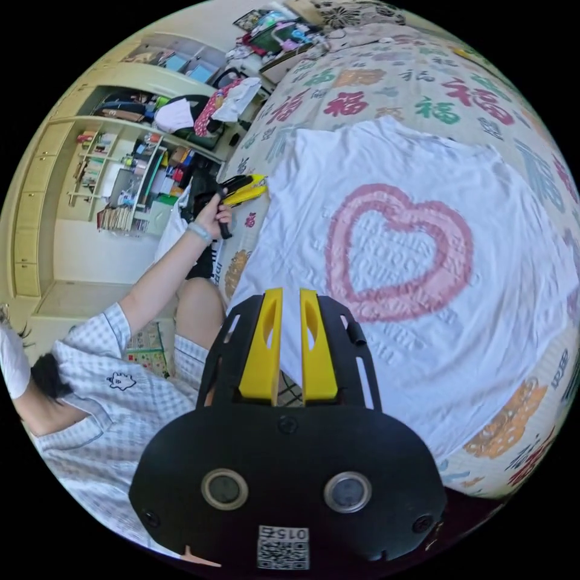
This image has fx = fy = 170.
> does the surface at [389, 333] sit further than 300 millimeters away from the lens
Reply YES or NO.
NO
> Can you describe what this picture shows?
A fisheye view from a black and yellow gripper shows a white T-shirt with a pink heart lying on a patterned bed cover, while a person in checked clothes holds another yellow and black gripper beside it and cluttered shelves stand in the background.
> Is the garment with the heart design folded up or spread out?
It is spread out flat.
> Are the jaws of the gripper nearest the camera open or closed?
The jaws are slightly open, with a narrow gap between them.
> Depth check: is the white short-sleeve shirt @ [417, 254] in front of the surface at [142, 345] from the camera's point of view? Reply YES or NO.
YES
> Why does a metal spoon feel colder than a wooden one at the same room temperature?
Metal conducts heat away from your hand faster than wood does.
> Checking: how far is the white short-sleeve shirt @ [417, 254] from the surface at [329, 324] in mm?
200 millimeters
